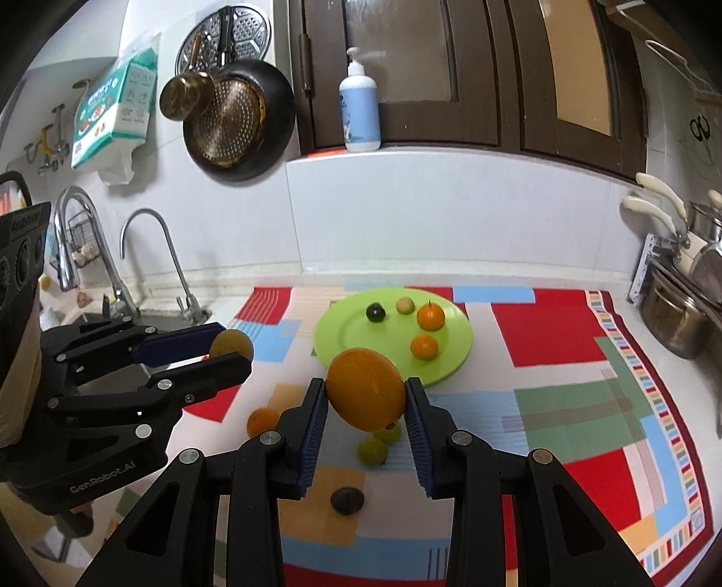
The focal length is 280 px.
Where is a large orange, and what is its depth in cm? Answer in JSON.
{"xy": [367, 389], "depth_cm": 10.3}
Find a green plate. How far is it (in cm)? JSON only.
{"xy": [348, 334], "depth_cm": 40.0}
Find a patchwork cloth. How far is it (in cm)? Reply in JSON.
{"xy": [564, 330], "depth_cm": 36.4}
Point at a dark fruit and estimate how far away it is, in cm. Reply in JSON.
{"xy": [346, 499], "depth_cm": 18.9}
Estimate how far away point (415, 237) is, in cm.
45.0
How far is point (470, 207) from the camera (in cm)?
40.6
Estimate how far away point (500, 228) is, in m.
0.42
